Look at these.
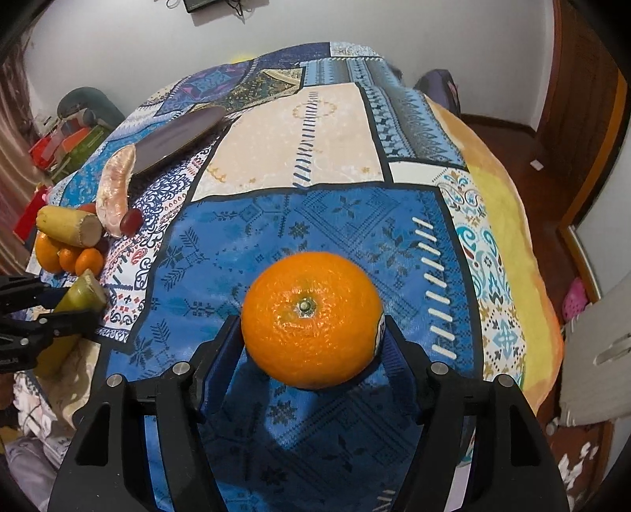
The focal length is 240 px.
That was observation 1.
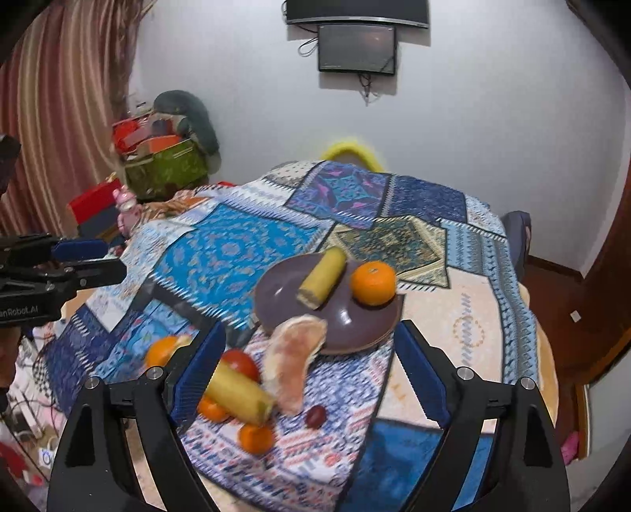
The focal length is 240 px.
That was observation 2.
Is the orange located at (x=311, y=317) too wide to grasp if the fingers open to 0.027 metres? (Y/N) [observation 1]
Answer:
Y
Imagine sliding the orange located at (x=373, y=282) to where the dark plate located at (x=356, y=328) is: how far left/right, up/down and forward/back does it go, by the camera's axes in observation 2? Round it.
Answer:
0.02 metres to the left, 0.06 metres down and 0.01 metres back
